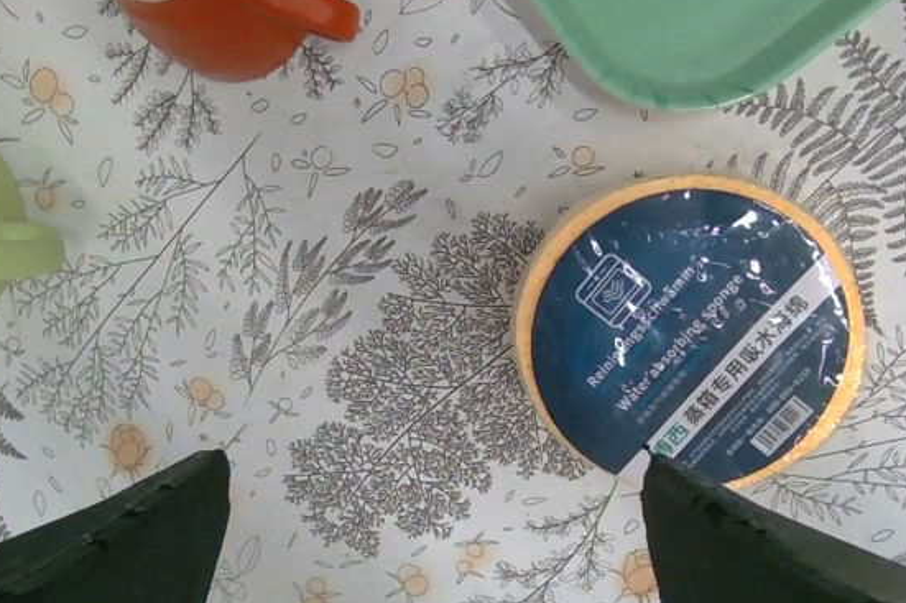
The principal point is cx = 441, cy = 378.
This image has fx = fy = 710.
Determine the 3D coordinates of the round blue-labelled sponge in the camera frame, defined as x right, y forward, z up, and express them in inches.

(3.0, 8.6, 0.6)

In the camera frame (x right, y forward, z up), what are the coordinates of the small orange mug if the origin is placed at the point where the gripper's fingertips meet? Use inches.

(-2.6, 2.6, 5.1)

